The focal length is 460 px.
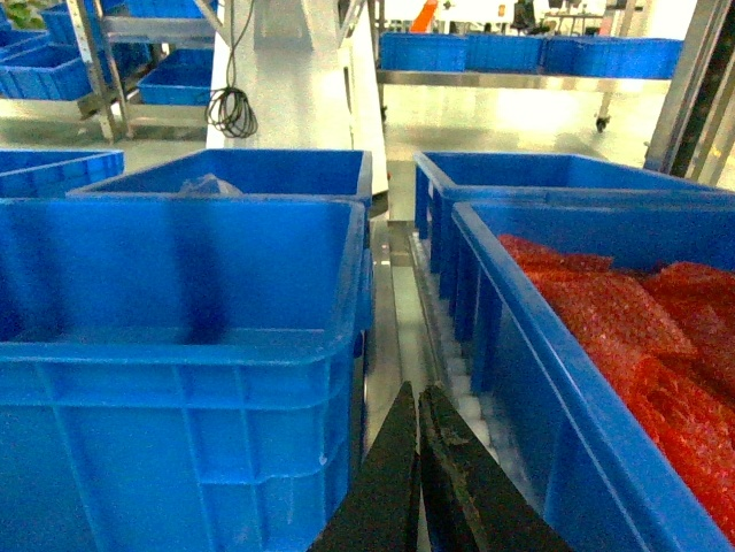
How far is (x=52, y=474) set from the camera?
0.236 metres

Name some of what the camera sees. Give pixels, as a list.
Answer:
- caster [603,120]

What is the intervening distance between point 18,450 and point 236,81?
1.214 metres

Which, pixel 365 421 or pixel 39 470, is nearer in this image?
pixel 39 470

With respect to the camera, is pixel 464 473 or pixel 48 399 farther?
pixel 48 399

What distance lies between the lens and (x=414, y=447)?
0.074m

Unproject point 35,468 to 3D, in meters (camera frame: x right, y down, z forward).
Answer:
(-0.174, 0.093, 0.234)

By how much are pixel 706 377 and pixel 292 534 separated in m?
0.324

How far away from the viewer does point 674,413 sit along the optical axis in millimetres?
278

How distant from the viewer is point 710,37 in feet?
2.217

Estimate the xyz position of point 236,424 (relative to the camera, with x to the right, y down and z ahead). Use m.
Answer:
(-0.068, 0.068, 0.225)

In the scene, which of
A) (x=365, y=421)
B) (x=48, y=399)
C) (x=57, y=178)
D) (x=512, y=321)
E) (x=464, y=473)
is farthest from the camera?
(x=57, y=178)

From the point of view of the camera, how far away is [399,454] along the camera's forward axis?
7.3 centimetres

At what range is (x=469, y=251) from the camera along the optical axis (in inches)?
17.82

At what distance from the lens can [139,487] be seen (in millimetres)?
241

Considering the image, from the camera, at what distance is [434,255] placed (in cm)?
67.9

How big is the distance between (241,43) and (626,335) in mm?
1230

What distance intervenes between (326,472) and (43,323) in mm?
491
